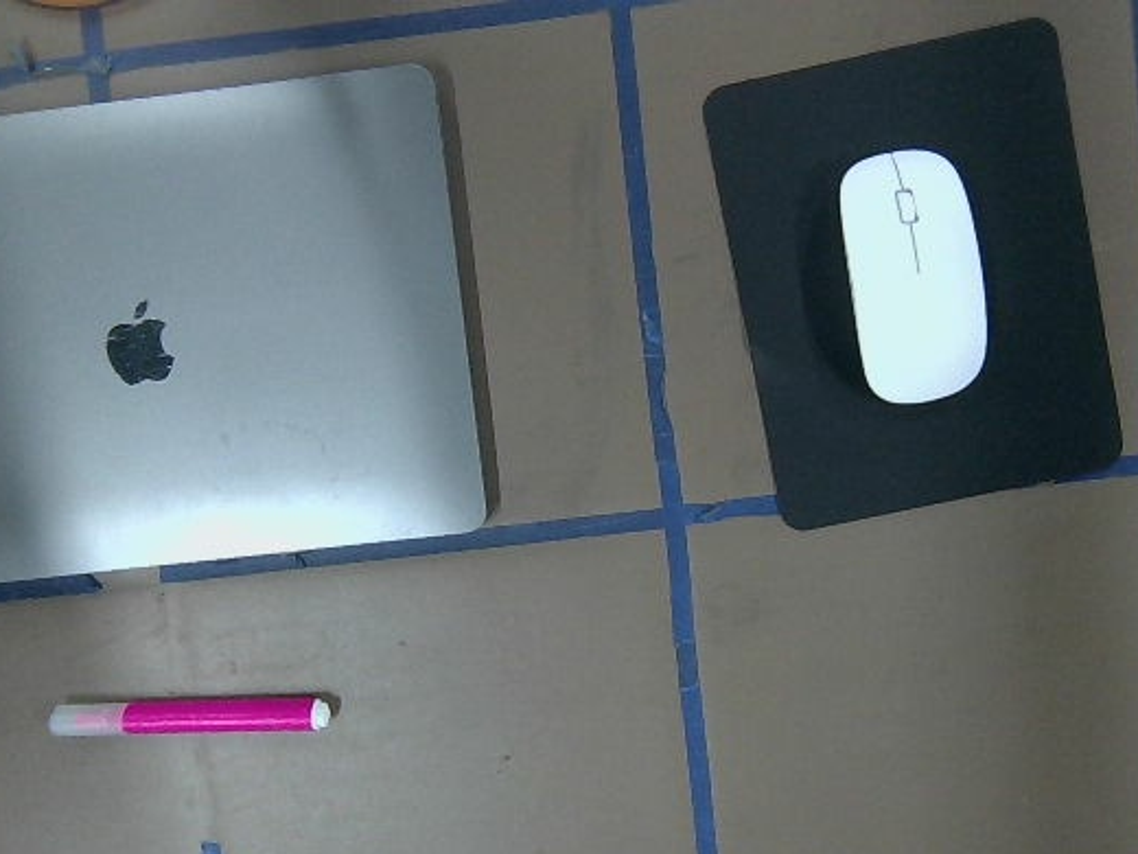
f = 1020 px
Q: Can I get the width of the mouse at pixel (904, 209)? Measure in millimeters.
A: 59 millimeters
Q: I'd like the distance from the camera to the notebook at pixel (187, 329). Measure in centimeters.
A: 48.0 centimeters
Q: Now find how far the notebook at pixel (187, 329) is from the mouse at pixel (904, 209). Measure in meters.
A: 0.335 meters
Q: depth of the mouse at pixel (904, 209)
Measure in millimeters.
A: 454 millimeters
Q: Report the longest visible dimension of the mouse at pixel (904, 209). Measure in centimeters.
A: 11.2 centimeters
